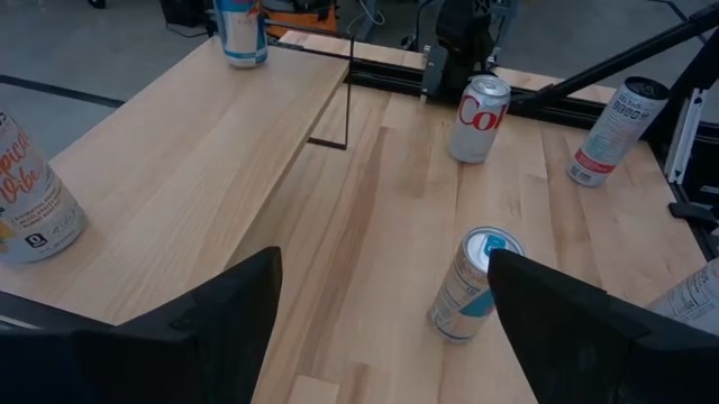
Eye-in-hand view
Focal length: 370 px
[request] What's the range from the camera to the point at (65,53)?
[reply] It's about 234.9 cm away.
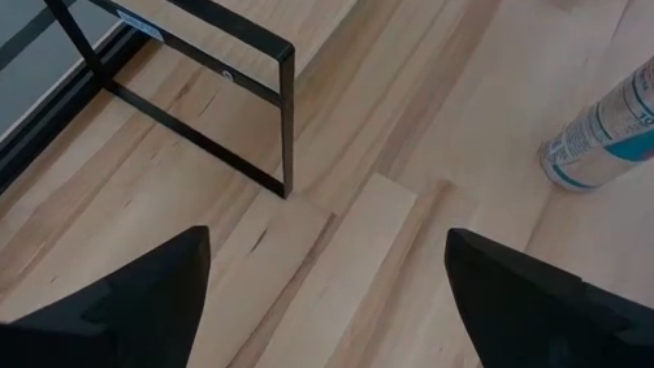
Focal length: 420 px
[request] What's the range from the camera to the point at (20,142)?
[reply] It's about 33.2 cm away.
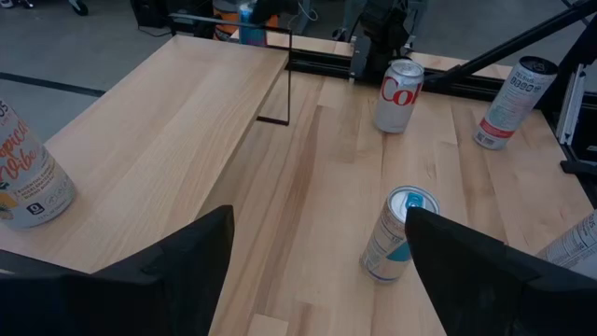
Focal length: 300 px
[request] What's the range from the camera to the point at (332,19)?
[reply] It's about 297.0 cm away.
